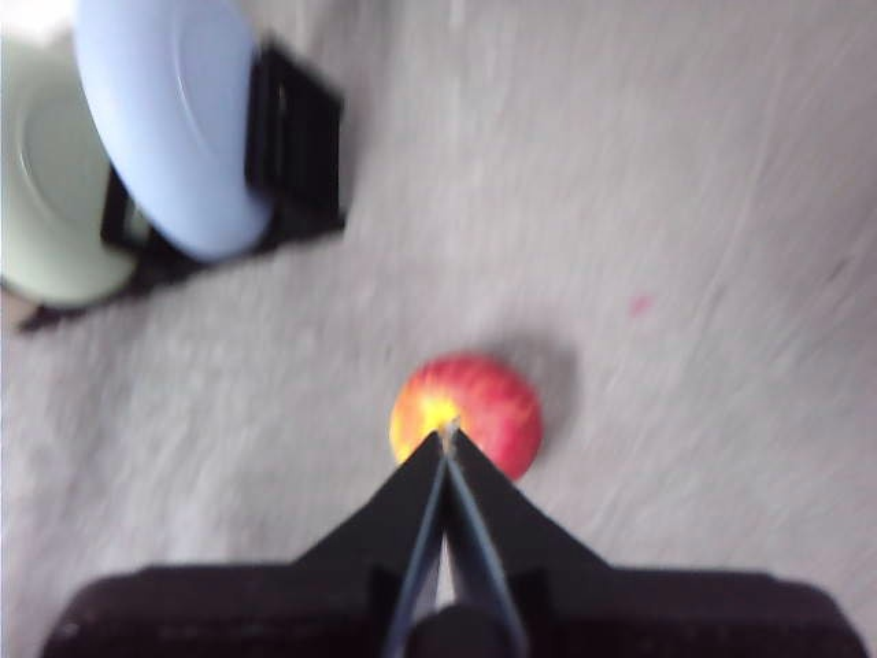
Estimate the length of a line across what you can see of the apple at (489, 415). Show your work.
Real span ~ 7.4 cm
Edges: (395, 401), (542, 424)
Apparent span = sqrt((542 - 395)**2 + (424 - 401)**2) = 149 px
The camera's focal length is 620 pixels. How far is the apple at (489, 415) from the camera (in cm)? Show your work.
Depth = focal length * real span / apparent span = 620 * 7.4 / 149 = 30.8 cm
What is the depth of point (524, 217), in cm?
37.4
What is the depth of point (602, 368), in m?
0.328
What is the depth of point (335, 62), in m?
0.500
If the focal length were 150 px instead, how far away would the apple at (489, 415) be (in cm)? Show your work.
Depth = focal length * real span / apparent span = 150 * 7.4 / 149 = 7.4 cm
